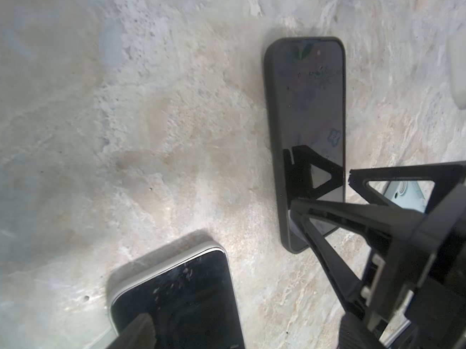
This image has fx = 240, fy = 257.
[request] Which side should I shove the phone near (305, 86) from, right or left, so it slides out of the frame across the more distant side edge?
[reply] right
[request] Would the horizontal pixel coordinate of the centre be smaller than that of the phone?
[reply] yes
